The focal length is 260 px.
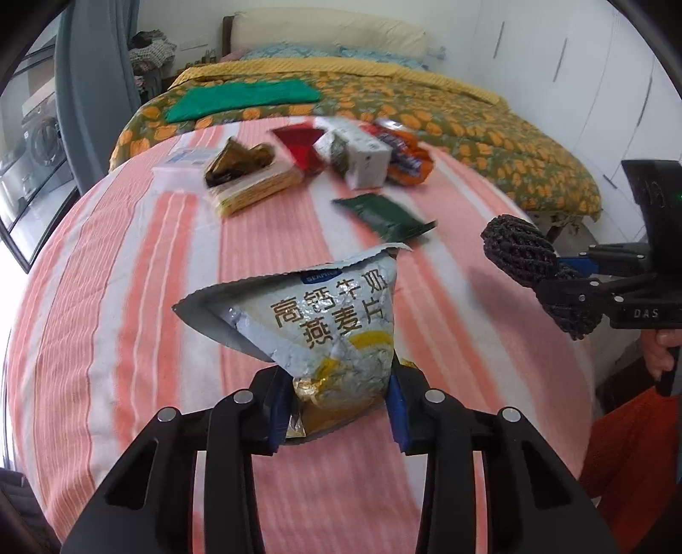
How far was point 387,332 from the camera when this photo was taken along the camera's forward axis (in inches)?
3.77

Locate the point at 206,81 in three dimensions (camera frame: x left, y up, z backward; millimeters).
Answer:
(515, 784, -676)

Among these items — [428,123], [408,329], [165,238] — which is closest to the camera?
[408,329]

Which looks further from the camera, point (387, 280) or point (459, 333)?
point (459, 333)

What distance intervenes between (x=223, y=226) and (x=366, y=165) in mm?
151

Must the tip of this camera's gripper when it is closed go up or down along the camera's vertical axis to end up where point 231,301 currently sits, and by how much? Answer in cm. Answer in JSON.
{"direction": "up", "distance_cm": 2.9}

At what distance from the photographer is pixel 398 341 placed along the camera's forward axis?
163 mm

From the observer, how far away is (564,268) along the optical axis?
15.1 centimetres

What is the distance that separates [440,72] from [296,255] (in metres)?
2.95

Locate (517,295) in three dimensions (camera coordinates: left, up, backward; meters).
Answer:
(-0.164, -0.010, -0.202)

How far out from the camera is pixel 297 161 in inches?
8.40

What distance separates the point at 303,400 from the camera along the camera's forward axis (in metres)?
0.09

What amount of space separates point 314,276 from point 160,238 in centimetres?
18.8

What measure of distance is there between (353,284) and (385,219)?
13.5 cm

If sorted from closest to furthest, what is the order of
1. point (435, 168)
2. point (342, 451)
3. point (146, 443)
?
point (146, 443) → point (342, 451) → point (435, 168)

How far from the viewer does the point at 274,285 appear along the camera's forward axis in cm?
9.3

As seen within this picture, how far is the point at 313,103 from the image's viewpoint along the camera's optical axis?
453 millimetres

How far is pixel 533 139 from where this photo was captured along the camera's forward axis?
70.3 centimetres

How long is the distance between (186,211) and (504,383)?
312 millimetres

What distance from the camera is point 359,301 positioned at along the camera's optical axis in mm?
95

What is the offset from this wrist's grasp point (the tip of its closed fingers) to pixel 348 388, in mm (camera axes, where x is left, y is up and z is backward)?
(-3, -3, 41)

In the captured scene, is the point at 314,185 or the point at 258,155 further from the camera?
the point at 314,185

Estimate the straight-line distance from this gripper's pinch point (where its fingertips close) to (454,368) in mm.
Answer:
81

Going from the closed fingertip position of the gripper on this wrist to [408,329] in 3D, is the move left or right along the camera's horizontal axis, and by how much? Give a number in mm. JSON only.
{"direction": "right", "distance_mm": 46}

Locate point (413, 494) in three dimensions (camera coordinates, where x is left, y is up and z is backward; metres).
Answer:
(-0.040, -0.113, -0.104)

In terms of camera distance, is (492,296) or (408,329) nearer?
(408,329)

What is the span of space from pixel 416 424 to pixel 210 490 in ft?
0.20
